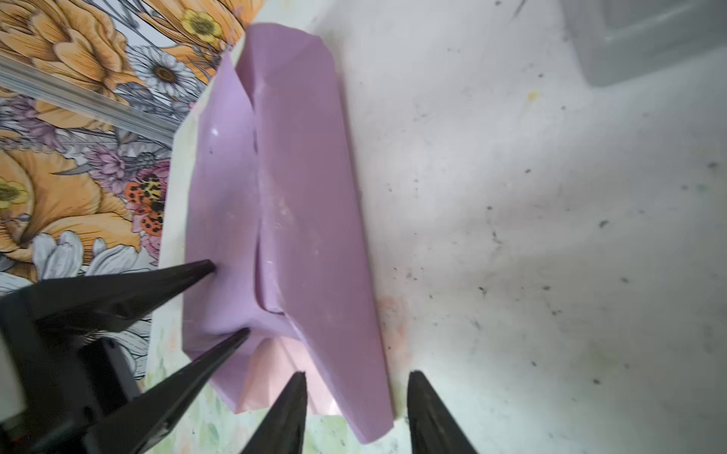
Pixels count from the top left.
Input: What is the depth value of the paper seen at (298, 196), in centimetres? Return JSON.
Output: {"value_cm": 14.9}
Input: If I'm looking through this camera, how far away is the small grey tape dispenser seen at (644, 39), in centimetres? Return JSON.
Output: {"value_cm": 9.0}
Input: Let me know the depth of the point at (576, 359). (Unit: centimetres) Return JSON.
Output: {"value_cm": 10.5}
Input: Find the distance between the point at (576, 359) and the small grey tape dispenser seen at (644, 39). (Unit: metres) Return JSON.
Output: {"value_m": 0.114}
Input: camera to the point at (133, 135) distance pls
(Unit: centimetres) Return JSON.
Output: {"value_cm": 65.9}
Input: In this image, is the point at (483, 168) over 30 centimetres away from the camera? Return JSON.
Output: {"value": false}
